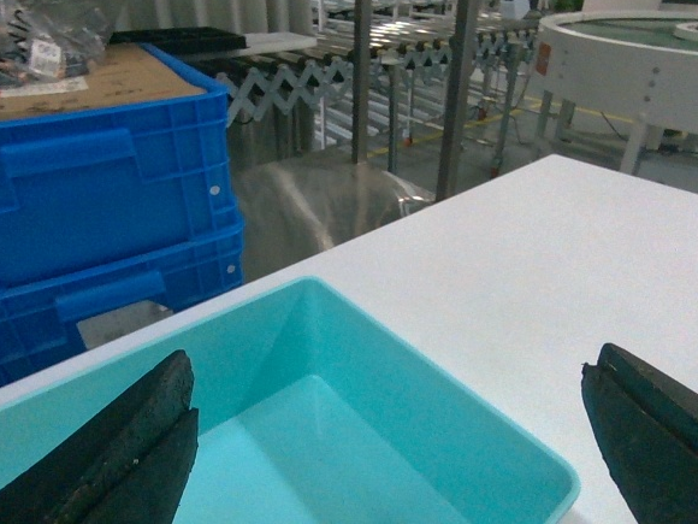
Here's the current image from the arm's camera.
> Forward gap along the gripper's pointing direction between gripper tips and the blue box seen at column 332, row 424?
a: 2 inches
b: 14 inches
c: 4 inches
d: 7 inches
d: 7 inches
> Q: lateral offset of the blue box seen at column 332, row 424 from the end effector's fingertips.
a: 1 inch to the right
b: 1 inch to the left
b: 1 inch to the left
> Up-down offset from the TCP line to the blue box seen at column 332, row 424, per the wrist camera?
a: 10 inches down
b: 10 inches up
a: 10 inches down
